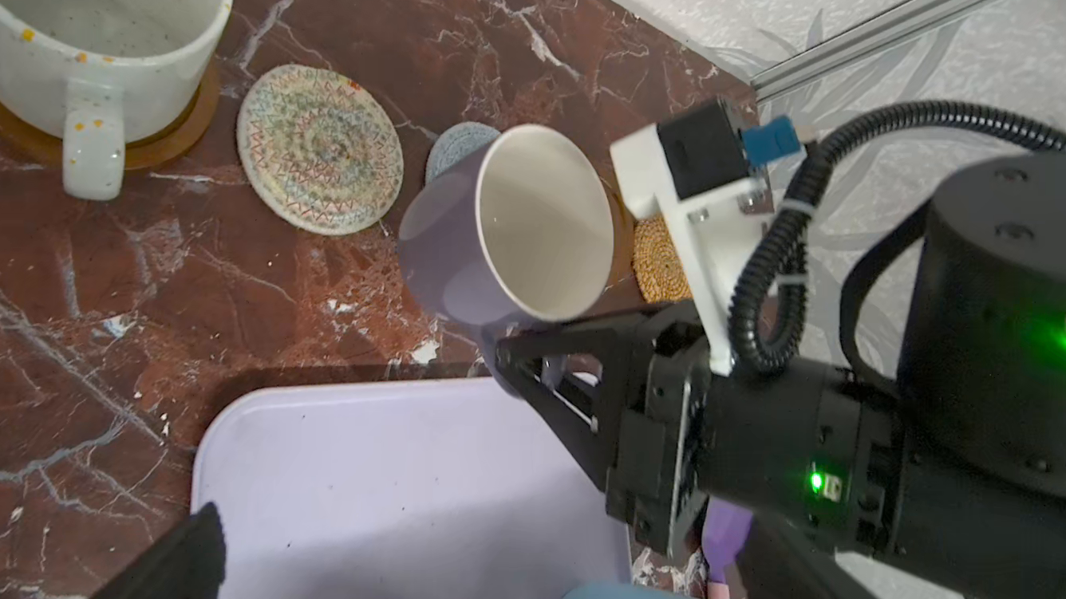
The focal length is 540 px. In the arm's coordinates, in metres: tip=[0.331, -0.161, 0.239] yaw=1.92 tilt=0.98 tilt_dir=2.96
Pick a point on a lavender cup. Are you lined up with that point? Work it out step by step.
Lavender cup: pixel (448, 246)
Where the gripper would land, going straight down: (202, 482)
Offset right in the image ~ 0.067 m
Offset up in the image ~ 0.095 m
Image right, in the arm's axes = (cos(yaw), sin(yaw)) = (cos(1.92), sin(1.92)) = (-0.342, 0.940)
Image up, in the arm's axes = (-sin(yaw), cos(yaw)) = (-0.940, -0.342)
Move = offset right * image right + offset up * image up = 0.067 * (-0.342, 0.940) + 0.095 * (-0.940, -0.342) = (-0.112, 0.030) m
Target = tip + move = (0.331, -0.161) + (-0.112, 0.030) = (0.219, -0.131) m
Length of the move = sqrt((-0.112)**2 + 0.030**2) = 0.116 m
Lined up (within 0.02 m)? 0.116 >= 0.02, so no
